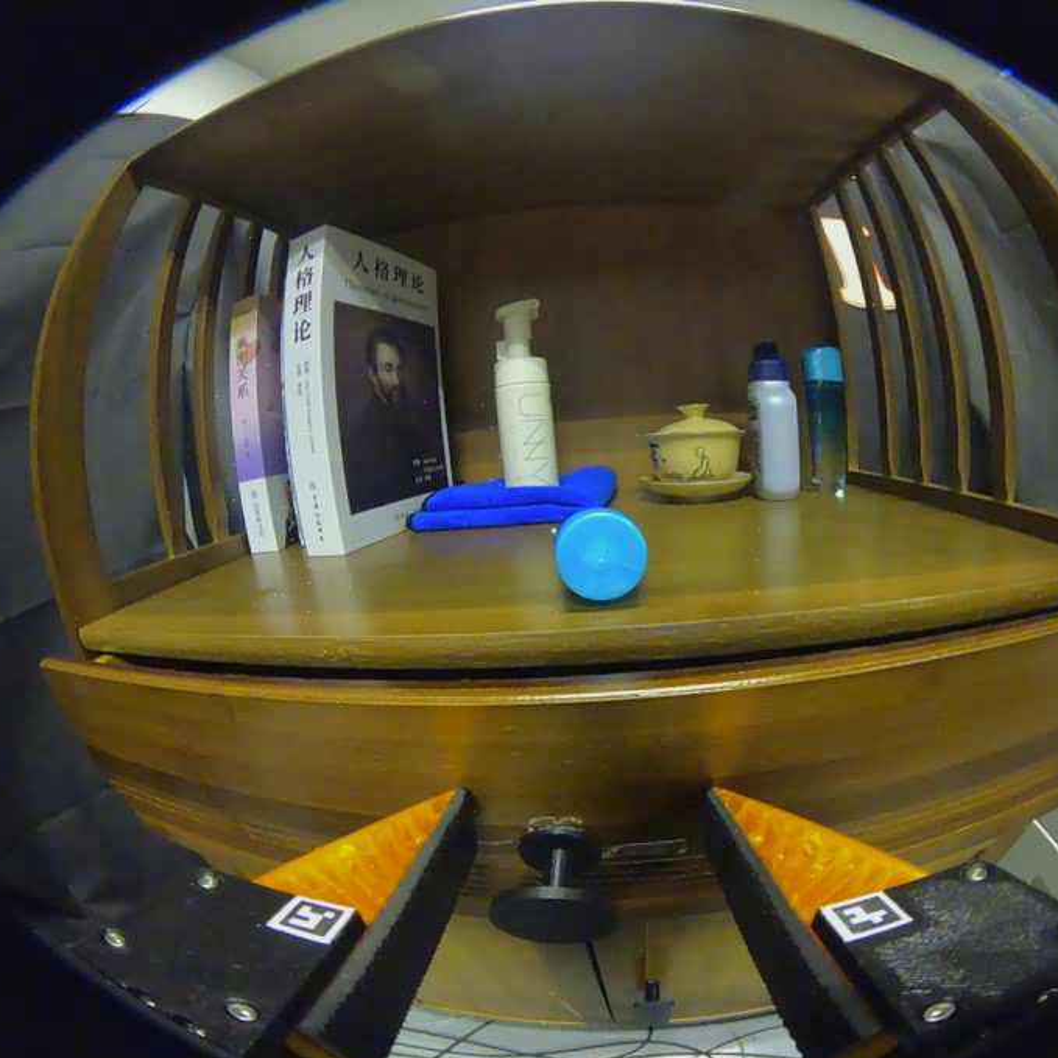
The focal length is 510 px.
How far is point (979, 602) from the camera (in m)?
0.148
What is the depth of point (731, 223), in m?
0.387
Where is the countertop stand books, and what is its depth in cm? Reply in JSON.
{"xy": [354, 391], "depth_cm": 29.3}
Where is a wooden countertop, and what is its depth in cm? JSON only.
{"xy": [821, 600], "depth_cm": 16.0}
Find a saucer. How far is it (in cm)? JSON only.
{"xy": [697, 491], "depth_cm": 36.2}
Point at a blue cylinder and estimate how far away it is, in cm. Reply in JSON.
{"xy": [600, 555], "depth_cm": 17.0}
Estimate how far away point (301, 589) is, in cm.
22.5
